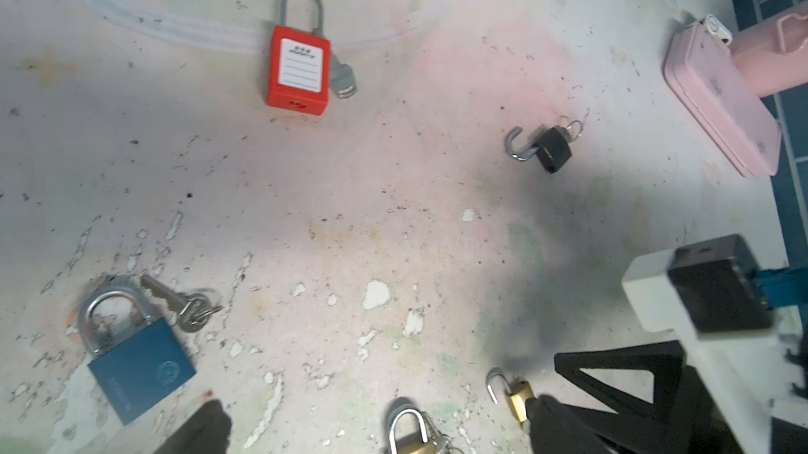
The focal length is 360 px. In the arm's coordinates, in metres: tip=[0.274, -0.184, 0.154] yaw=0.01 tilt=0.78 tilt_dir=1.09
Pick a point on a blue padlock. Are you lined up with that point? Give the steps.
Blue padlock: pixel (141, 369)
Going straight down, the gripper lands at: (271, 341)
Offset right in the picture ≈ -0.066 m
Offset up in the picture ≈ -0.007 m
Picture right, in the arm's axes = (cos(yaw), sin(yaw)) = (cos(0.01), sin(0.01)) = (1.000, 0.010)
Picture up, in the arm's axes = (-sin(yaw), cos(yaw)) = (-0.010, 1.000)
Move = offset right × picture right + offset up × picture up = -0.066 × (1.000, 0.010) + (-0.007) × (-0.010, 1.000) = (-0.066, -0.008) m
Goal = tip + move = (0.274, -0.184) + (-0.066, -0.008) = (0.208, -0.192) m
Distance to move = √((-0.066)² + (-0.008)²) = 0.066 m
Lined up (within 0.02 m)? 0.066 ≥ 0.02, so no
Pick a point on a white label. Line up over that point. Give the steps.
White label: pixel (300, 62)
Going straight down, the gripper lands at: (271, 341)
Offset right in the picture ≈ 0.005 m
Offset up in the picture ≈ 0.167 m
Picture right, in the arm's axes = (cos(yaw), sin(yaw)) = (cos(0.01), sin(0.01)) = (1.000, 0.010)
Picture up, in the arm's axes = (-sin(yaw), cos(yaw)) = (-0.010, 1.000)
Move = offset right × picture right + offset up × picture up = 0.005 × (1.000, 0.010) + 0.167 × (-0.010, 1.000) = (0.003, 0.167) m
Goal = tip + move = (0.274, -0.184) + (0.003, 0.167) = (0.277, -0.017) m
Distance to move = √(0.003² + 0.167²) = 0.167 m
Lined up to begin with (within 0.02 m)? 0.167 ≥ 0.02, so no
